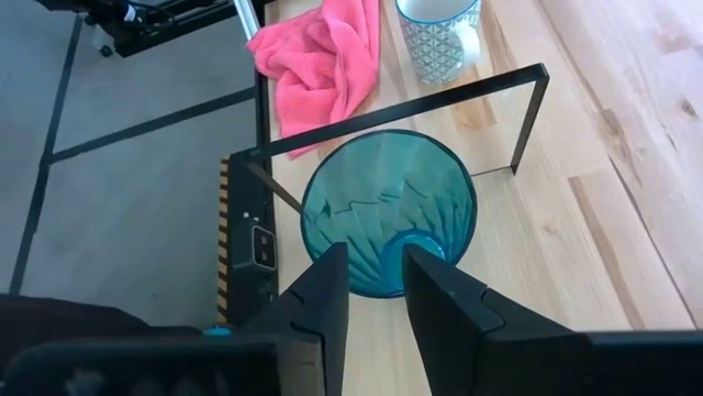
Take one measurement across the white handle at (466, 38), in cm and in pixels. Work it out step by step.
Actual size ≈ 4.0 cm
Edge pixels: (461, 22), (474, 63)
Size in pixels = √((474 − 461)² + (63 − 22)²) = 43 px
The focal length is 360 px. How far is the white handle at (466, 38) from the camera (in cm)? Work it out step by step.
Distance = focal length × actual size ÷ size in pixels = 360 × 4.0 ÷ 43 = 33.5 cm
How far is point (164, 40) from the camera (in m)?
0.629
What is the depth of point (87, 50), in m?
2.140
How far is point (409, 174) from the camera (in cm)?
18.6
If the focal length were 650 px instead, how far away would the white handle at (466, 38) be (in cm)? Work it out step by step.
Distance = focal length × actual size ÷ size in pixels = 650 × 4.0 ÷ 43 = 60.5 cm
